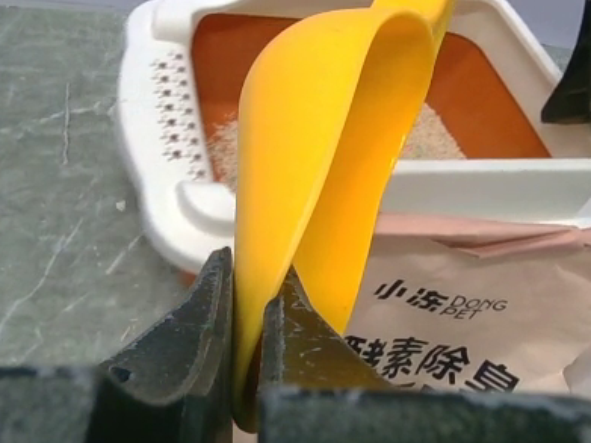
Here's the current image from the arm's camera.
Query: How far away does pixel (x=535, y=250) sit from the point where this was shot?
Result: 0.237 metres
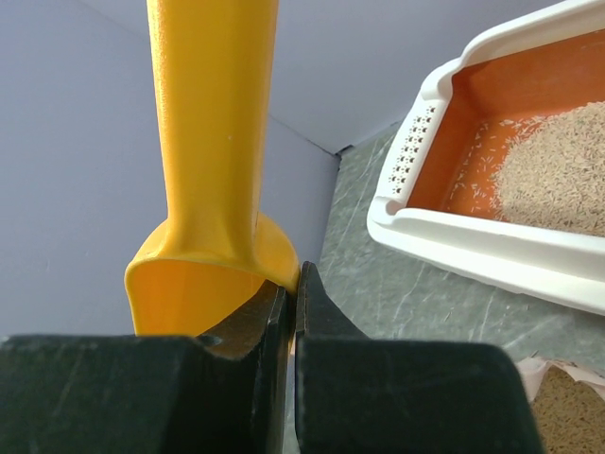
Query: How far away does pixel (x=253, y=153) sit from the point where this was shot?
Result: 0.097 metres
